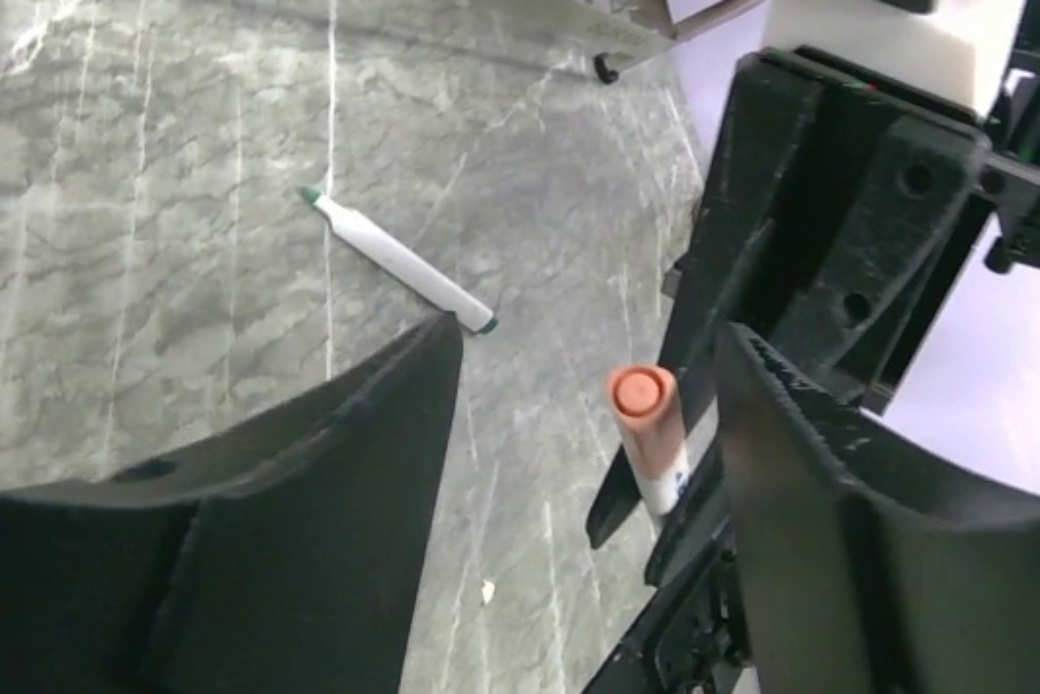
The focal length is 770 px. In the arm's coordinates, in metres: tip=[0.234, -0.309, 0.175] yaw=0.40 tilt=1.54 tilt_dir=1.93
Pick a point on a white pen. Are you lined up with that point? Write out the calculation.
White pen: pixel (413, 270)
Where the gripper would land if lowered straight down: (128, 476)
Offset right in the image ≈ 0.076 m
Offset up in the image ≈ 0.112 m
Image right, in the arm's axes = (cos(yaw), sin(yaw)) = (cos(0.40), sin(0.40)) = (0.921, 0.389)
Image up, in the arm's axes = (-sin(yaw), cos(yaw)) = (-0.389, 0.921)
Move = offset right · image right + offset up · image up = 0.076 · (0.921, 0.389) + 0.112 · (-0.389, 0.921) = (0.026, 0.133) m
New position = tip + move = (0.234, -0.309) + (0.026, 0.133) = (0.260, -0.176) m
Length of the move = √(0.026² + 0.133²) = 0.136 m
Lined up (within 0.02 m)? 0.136 ≥ 0.02, so no
